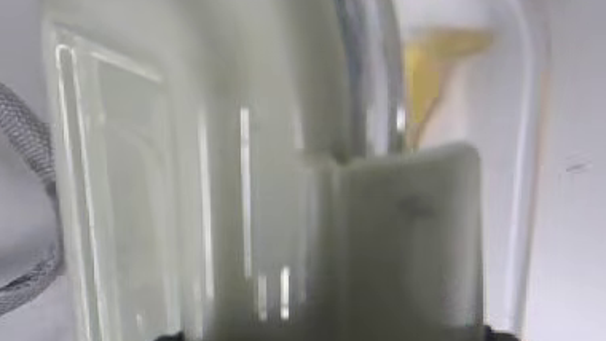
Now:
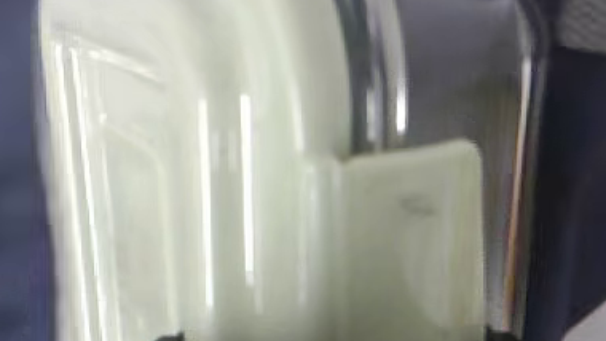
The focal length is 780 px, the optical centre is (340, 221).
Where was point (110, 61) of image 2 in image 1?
moved
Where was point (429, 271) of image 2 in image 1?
moved
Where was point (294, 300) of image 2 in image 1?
moved
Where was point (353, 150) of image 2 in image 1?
moved
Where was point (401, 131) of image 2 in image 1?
moved
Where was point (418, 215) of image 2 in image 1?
moved
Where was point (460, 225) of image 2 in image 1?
moved
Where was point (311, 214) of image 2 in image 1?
moved
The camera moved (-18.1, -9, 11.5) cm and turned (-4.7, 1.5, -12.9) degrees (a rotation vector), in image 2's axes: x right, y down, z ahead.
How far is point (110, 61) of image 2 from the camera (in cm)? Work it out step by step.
In image 1: it moved, so can't triangulate
Depth ≈ 12.8 cm
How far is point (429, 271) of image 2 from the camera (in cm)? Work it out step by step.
In image 1: it moved, so can't triangulate
Depth ≈ 9.6 cm
